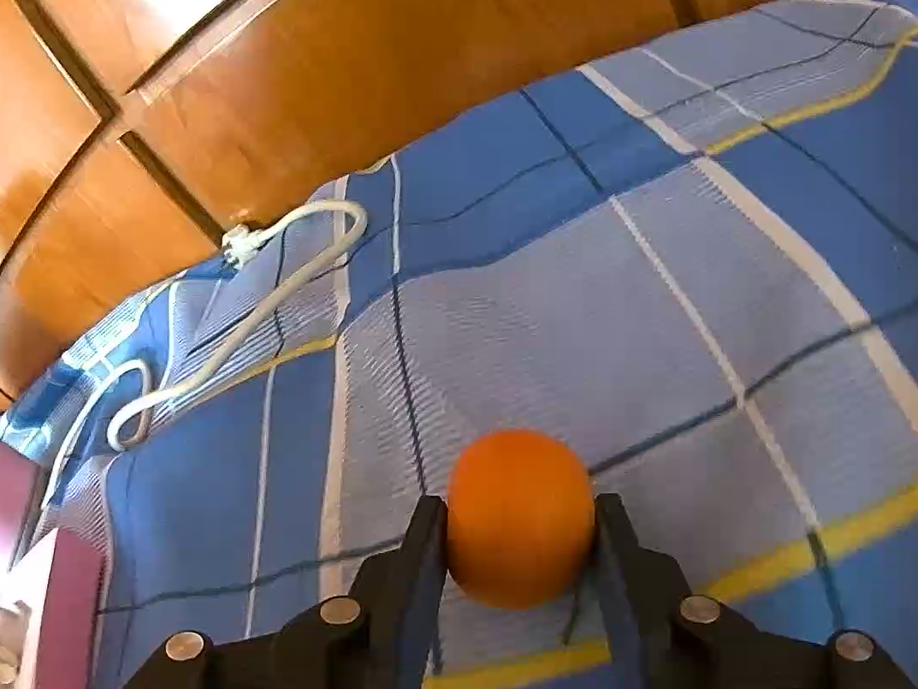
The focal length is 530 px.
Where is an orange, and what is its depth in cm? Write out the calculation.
Location: (521, 504)
Edges: (448, 519), (593, 519)
Size in pixels = 593 − 448 = 145 px
Real size ≈ 3.1 cm
Depth = focal length × real size ÷ size in pixels = 530 × 3.1 ÷ 145 = 11.3 cm
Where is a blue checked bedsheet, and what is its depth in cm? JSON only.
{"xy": [849, 280], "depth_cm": 13.1}
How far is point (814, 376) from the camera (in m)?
0.121
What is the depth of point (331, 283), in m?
0.250
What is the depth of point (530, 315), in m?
0.179
